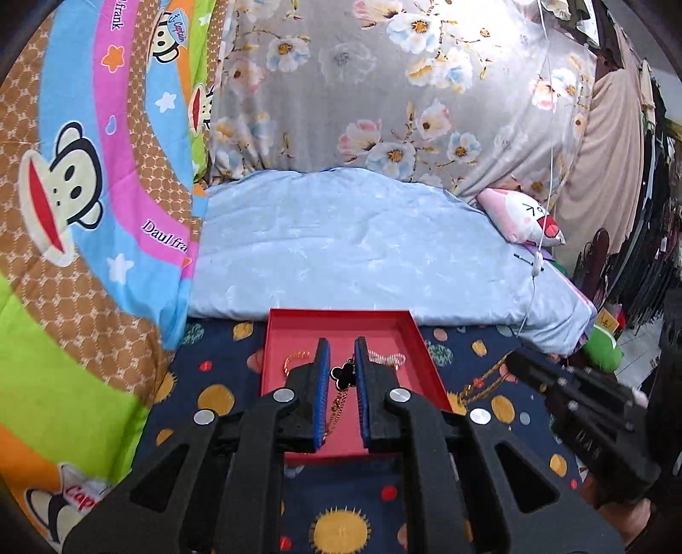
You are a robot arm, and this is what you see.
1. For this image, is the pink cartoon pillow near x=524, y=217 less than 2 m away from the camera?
Yes
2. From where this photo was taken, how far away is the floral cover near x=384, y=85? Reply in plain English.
From where the picture was taken, the floral cover near x=384, y=85 is about 0.818 m away.
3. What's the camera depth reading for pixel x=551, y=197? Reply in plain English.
Pixel x=551, y=197 appears at a camera distance of 0.964 m.
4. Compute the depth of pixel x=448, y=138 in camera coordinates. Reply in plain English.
Pixel x=448, y=138 has a depth from the camera of 0.968 m.
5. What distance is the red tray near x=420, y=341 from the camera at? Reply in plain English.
The camera is separated from the red tray near x=420, y=341 by 0.399 m.
